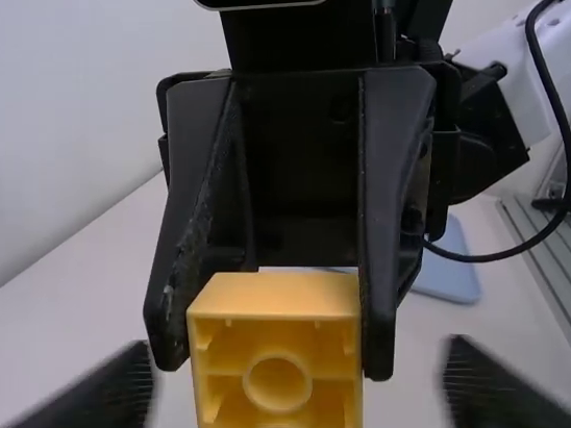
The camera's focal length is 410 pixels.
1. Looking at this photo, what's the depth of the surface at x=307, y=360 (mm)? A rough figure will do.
74 mm
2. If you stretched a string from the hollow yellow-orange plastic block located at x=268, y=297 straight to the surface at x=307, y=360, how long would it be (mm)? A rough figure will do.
14 mm
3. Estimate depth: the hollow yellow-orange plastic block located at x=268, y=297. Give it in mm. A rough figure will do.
78 mm
